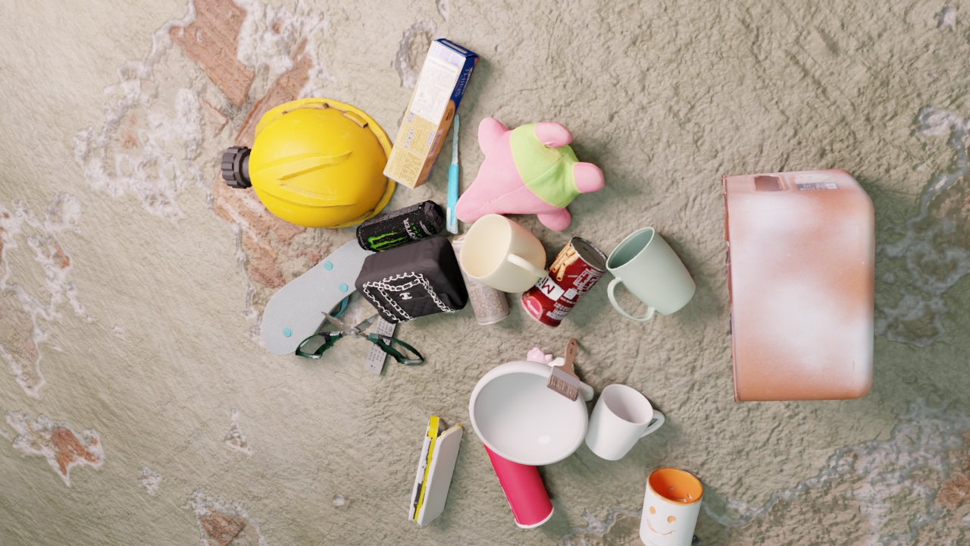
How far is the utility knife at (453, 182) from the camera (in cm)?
102.4
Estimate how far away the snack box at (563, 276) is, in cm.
99.7
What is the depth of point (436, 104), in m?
0.95
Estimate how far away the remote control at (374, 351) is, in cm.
117.5
